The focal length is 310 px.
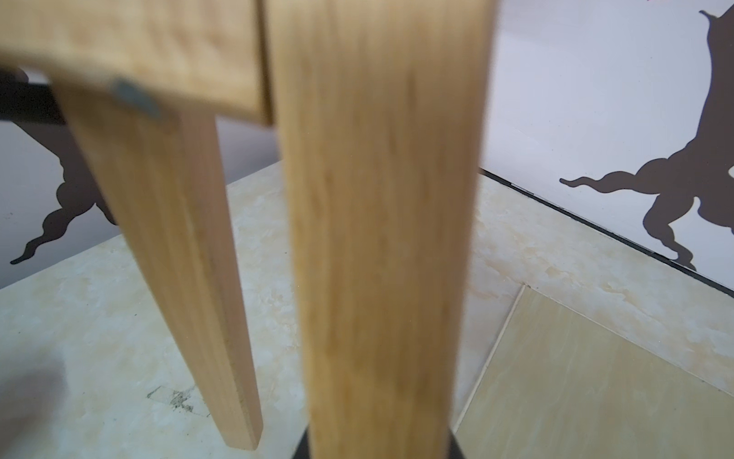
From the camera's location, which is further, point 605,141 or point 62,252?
point 62,252

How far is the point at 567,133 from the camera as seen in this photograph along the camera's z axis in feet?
1.503

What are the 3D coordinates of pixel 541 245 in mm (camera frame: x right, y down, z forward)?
(249, 21, 427)

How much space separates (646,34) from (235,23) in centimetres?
51.1

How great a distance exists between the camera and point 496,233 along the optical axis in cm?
44.7

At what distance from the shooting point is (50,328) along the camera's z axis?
0.366 meters

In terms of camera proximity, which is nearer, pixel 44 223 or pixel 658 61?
pixel 658 61

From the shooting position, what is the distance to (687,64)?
13.23 inches

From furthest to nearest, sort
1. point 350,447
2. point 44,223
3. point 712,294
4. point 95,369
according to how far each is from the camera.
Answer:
point 44,223 > point 712,294 > point 95,369 > point 350,447

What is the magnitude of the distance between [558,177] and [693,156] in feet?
0.517

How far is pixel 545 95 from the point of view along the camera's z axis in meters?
0.458

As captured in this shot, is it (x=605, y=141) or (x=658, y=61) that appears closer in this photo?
(x=658, y=61)

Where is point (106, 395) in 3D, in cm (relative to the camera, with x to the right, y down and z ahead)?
(-25.2, 14.9, 31.4)

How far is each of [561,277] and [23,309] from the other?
2.172 feet

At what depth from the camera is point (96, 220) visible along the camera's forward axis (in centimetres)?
50.5

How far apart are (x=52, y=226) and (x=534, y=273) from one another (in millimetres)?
694

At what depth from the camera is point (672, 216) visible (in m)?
0.405

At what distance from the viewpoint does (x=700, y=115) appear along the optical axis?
347 mm

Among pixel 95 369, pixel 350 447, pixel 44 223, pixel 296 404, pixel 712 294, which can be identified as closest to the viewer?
pixel 350 447

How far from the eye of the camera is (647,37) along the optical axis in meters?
0.349

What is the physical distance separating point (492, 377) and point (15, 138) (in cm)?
63.4

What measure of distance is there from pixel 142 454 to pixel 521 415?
334 mm

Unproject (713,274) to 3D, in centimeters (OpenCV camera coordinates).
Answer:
(46.5, 5.6, 39.5)
